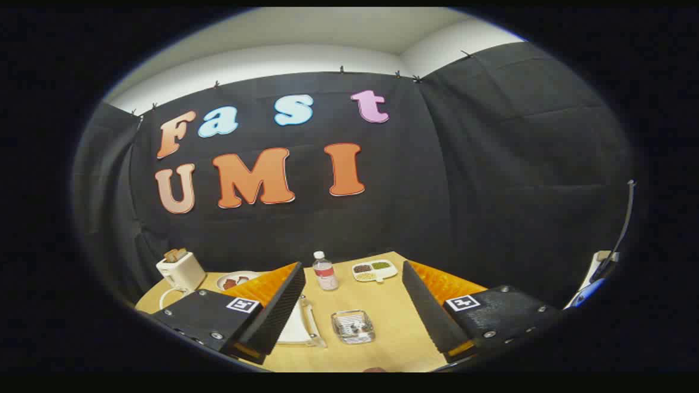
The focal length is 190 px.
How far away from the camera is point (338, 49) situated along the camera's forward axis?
34.56 inches

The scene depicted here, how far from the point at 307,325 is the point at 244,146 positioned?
707 mm

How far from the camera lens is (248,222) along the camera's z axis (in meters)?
0.68

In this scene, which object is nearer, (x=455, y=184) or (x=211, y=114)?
(x=211, y=114)

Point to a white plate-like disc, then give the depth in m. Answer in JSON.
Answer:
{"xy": [295, 332], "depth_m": 0.347}

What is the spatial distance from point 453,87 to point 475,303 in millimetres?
1052

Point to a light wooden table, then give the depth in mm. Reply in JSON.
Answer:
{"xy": [390, 315], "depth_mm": 424}

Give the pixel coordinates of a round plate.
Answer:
(236, 281)

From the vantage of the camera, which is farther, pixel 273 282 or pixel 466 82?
pixel 466 82

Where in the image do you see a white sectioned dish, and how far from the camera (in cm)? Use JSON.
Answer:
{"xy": [374, 270], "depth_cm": 71.2}

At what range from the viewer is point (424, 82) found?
86.3 cm

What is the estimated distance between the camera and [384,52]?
3.210 feet

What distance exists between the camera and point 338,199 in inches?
31.12

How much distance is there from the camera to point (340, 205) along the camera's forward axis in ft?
2.60

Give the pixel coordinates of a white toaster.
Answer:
[180,270]

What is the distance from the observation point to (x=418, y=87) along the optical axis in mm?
897

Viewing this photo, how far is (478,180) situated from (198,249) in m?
1.36

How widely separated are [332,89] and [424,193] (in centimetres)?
66.9

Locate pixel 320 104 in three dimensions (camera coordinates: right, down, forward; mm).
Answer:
(-124, -418, 769)

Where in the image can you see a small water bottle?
(325, 272)

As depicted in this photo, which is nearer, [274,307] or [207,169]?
[274,307]

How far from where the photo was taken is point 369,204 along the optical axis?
2.725 ft

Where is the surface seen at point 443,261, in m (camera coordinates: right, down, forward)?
(0.542, 0.364, 0.904)
